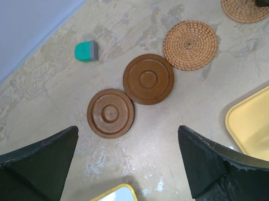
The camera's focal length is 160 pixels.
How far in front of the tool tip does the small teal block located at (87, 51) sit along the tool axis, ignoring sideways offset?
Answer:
25.5 centimeters ahead.
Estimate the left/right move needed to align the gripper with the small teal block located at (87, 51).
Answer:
10.2 centimeters left, more or less.
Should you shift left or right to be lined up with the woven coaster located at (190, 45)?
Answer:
From what I can see, right.
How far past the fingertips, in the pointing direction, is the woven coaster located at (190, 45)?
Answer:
22.9 centimeters ahead.
